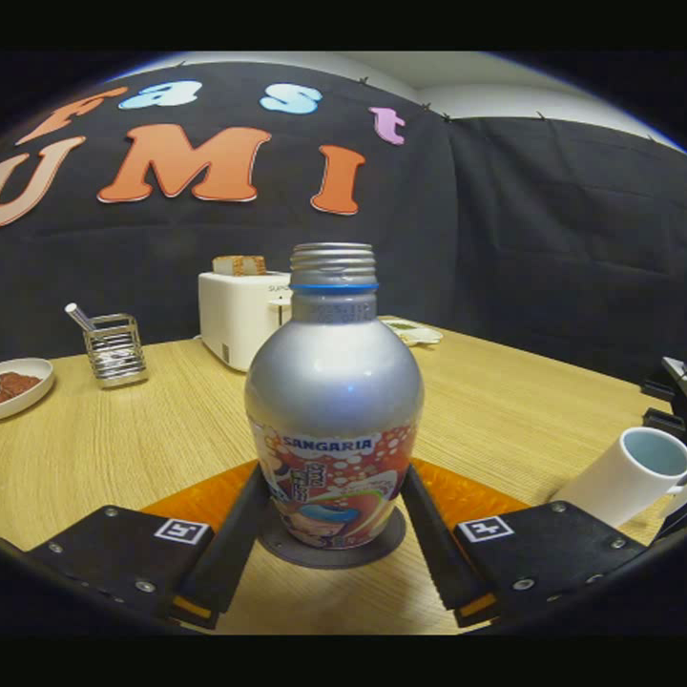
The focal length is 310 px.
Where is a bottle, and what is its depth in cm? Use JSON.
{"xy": [332, 375], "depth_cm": 9.0}
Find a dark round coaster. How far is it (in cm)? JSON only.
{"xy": [328, 559], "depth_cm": 13.0}
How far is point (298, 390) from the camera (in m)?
0.090
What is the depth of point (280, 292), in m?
0.385
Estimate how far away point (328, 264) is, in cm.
9.1
